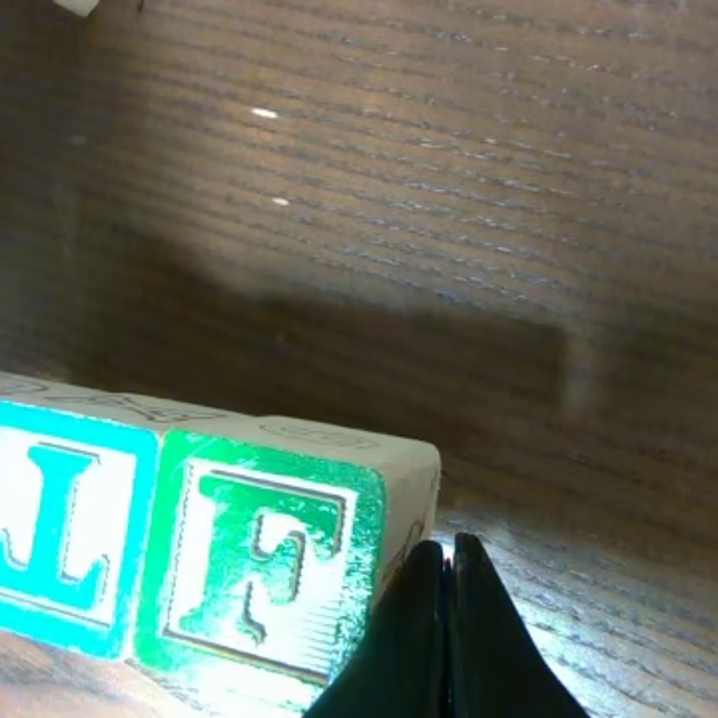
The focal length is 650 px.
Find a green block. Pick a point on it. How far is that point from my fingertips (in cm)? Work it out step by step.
Where the fingertips would meet: pixel (427, 593), depth: about 9.5 cm
Green block: pixel (268, 515), depth: about 7.4 cm
Ahead = object depth - fingertip depth = 7.4 - 9.5 = -2.1 cm
Right of the fingertips: about -1.8 cm
Down from the fingertips: about -1.7 cm
Straight-line distance = sqrt(ahead^2 + right^2 + down^2) = sqrt((-2.1)^2 + (-1.8)^2 + (-1.7)^2) = 3.2 cm
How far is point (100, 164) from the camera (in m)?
0.135
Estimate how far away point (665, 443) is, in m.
0.109
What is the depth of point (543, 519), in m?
0.114
